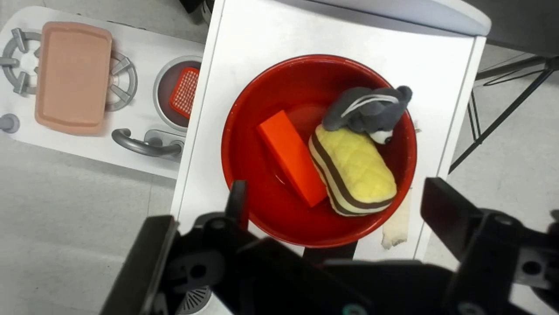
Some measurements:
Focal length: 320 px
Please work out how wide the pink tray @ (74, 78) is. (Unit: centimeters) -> 15.5 centimeters.
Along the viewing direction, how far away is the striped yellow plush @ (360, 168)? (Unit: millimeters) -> 252 millimeters.
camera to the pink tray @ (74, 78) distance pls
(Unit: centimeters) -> 68.2 centimeters.
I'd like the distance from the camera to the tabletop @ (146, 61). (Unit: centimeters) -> 70.2 centimeters.
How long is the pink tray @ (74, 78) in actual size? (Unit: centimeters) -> 23.2 centimeters.
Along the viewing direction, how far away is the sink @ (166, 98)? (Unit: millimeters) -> 723 millimeters.
